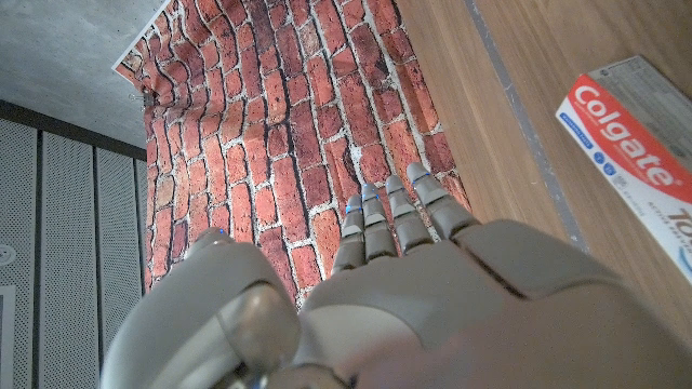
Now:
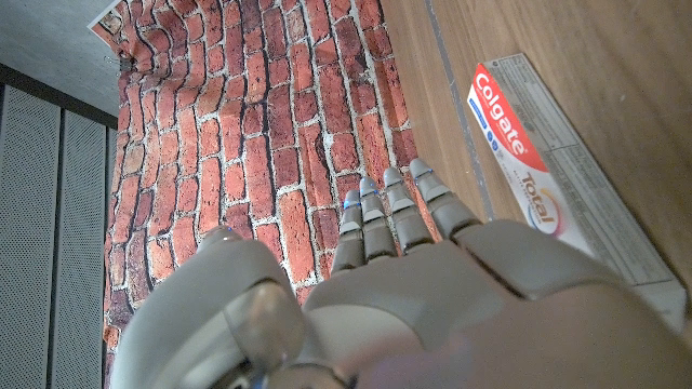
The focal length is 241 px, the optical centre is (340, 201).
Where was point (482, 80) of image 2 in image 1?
[587, 94]
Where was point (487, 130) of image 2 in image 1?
[593, 150]
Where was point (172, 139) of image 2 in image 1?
[200, 169]
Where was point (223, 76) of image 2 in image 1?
[242, 99]
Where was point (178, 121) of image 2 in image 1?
[204, 150]
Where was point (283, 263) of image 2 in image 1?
hidden
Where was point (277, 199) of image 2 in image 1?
[310, 220]
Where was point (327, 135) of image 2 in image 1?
[354, 149]
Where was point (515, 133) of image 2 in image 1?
[653, 159]
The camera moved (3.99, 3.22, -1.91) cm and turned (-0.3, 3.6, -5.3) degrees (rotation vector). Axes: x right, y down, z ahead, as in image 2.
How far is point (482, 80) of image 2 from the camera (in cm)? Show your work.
In image 1: (587, 94)
Lens distortion: small, but non-square pixels can throw off triangulation
Estimated depth ≈ 16.8 cm
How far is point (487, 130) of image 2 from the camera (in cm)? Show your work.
In image 1: (593, 150)
Lens distortion: small
With the camera's turn undone = (593, 150) rotated by (0.3, -3.6, 5.3) degrees = (567, 173)
Disparity in x = 567 − 487 = 80 px
Pixels from centre = 567 − 340 = 227 px
Depth = (focal length × move right − pixels from centre × move ahead) / disparity = (241 × 3.99 − 227 × (-1.91)) / 80 = (961.59 − (-433.57)) / 80 = 1395.16 / 80 = 17.4 cm
